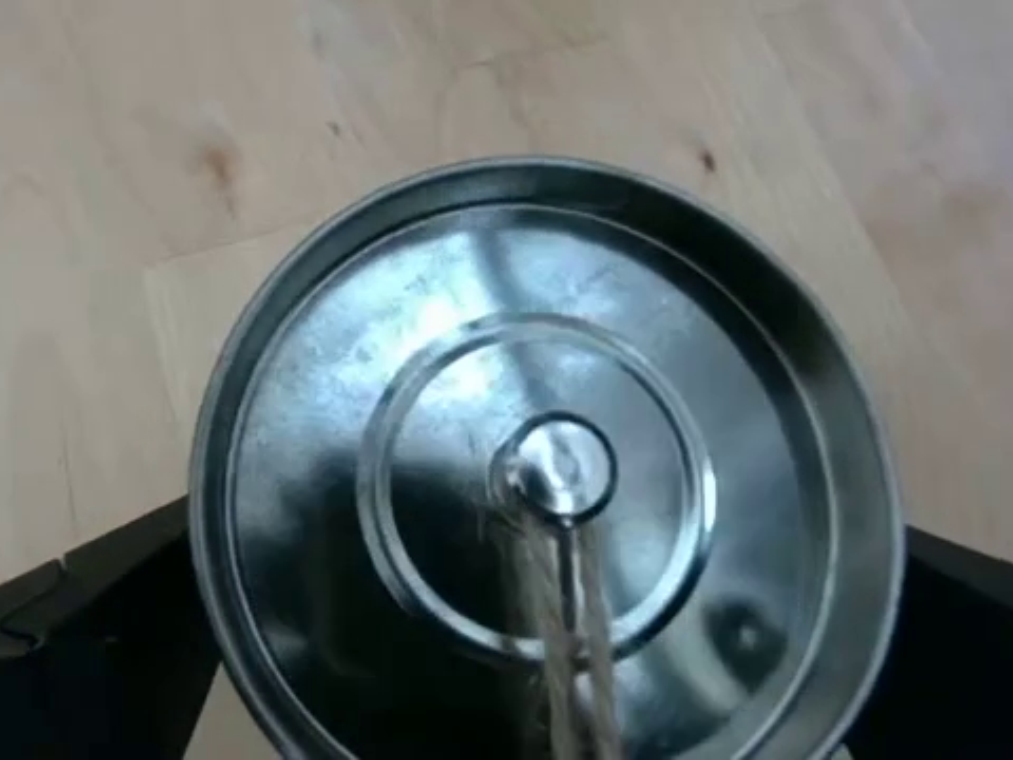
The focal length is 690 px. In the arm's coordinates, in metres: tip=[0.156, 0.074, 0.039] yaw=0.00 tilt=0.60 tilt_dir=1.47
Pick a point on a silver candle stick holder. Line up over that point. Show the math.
Silver candle stick holder: pixel (543, 465)
Going straight down, the gripper lands at: (499, 500)
Gap right in the image ≈ 0.000 m
Gap up in the image ≈ 0.003 m
Image right, in the arm's axes = (cos(yaw), sin(yaw)) = (cos(0.00), sin(0.00)) = (1.000, 0.000)
Image up, in the arm's axes = (-sin(yaw), cos(yaw)) = (0.000, 1.000)
Move = gap right × image right + gap up × image up = 0.000 × (1.000, 0.000) + 0.003 × (0.000, 1.000) = (0.000, 0.003) m
New position = tip + move = (0.156, 0.074) + (0.000, 0.003) = (0.156, 0.077) m
Distance to move = √(0.000² + 0.003²) = 0.003 m
Lined up to begin with (within 0.02 m)? 0.003 < 0.02, so yes
